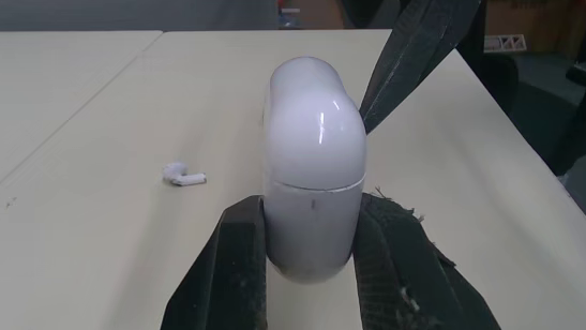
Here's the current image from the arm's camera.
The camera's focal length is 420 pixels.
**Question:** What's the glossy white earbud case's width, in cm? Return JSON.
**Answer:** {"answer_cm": 1.9}

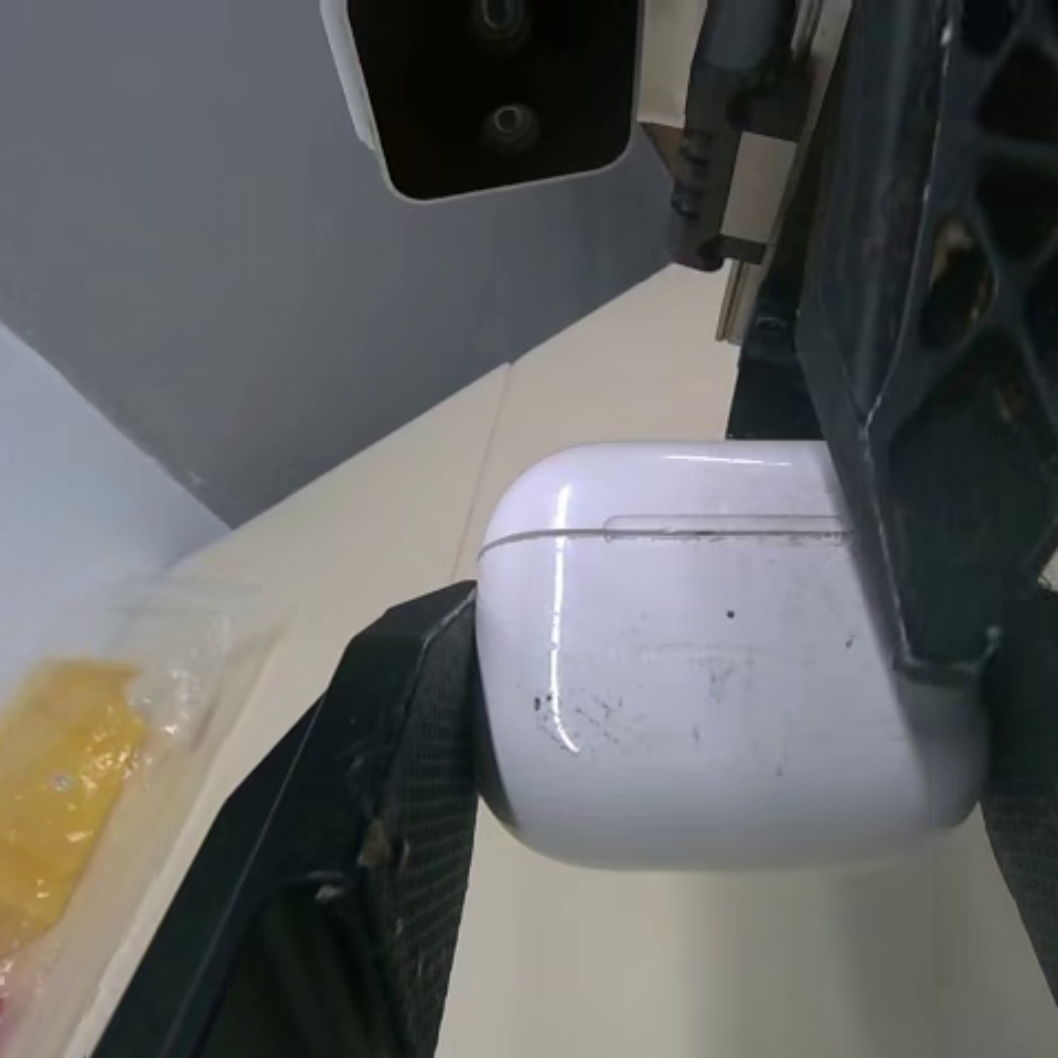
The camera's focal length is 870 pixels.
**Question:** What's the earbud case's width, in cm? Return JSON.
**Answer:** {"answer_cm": 3.8}

